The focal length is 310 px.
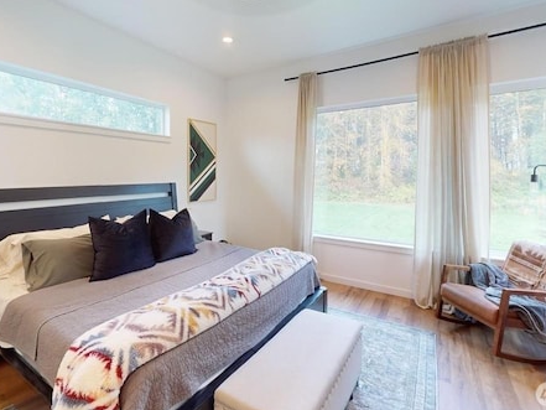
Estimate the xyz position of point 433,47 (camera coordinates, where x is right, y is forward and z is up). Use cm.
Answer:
(167, 325, 164)

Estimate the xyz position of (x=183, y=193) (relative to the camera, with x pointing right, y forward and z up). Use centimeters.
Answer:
(-122, 410, 15)

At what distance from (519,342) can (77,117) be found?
4.52 meters

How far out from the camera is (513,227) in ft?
10.5

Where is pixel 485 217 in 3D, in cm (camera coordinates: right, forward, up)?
(211, 314, -12)

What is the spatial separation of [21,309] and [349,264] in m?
3.35

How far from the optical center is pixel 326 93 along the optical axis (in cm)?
399

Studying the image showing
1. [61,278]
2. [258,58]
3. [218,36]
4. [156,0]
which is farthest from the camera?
[258,58]

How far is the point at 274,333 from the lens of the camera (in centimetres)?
207

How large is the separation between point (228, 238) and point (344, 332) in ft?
10.7

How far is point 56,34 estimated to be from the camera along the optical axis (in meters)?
2.70

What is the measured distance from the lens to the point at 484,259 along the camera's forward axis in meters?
3.17

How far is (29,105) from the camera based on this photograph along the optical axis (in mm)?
2605

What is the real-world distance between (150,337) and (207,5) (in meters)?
2.82

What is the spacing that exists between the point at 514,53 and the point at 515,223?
1.64 metres

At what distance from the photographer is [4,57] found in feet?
7.83

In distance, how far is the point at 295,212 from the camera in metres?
4.19

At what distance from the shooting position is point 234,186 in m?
4.82

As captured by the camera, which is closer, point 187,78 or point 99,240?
point 99,240

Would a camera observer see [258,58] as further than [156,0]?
Yes

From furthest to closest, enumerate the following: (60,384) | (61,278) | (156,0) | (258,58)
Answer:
(258,58) → (156,0) → (61,278) → (60,384)

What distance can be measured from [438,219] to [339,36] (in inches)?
89.3

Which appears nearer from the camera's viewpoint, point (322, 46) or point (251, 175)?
point (322, 46)
